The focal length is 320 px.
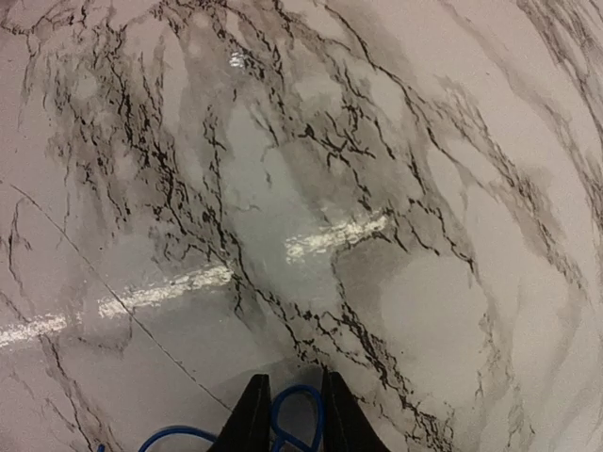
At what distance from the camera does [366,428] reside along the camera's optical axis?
6.4cm

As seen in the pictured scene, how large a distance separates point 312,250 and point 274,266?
13mm

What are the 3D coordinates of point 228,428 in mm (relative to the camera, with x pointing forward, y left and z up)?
(64, 15, -47)

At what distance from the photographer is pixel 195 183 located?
0.334 ft

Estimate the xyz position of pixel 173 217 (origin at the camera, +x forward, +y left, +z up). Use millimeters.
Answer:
(100, 38, 2)

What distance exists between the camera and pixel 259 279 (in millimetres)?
100

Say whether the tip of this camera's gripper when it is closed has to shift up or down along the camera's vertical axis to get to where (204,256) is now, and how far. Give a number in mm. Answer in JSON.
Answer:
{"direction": "up", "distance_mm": 42}

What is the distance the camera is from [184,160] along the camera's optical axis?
0.102m

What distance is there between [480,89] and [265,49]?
95 millimetres

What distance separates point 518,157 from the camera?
0.118m

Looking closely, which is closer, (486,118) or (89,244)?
(89,244)

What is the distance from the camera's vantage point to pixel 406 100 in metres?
0.114

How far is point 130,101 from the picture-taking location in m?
0.103

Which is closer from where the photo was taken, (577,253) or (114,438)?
(114,438)

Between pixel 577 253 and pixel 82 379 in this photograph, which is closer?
pixel 82 379

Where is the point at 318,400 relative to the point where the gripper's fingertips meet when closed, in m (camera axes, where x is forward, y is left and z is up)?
(0.003, -0.007, -0.007)

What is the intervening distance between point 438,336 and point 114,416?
0.119 m

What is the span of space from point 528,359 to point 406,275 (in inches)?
2.96

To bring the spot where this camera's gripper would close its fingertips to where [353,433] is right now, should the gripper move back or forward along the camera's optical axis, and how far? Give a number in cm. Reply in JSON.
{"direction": "back", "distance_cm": 3.0}

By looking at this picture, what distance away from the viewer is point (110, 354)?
91mm

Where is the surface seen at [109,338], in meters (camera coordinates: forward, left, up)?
(0.092, 0.061, -0.038)

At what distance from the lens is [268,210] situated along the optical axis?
0.338 ft

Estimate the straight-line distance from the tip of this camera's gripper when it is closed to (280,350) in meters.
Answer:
0.013

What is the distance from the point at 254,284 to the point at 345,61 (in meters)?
0.089

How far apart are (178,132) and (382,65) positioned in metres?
0.082
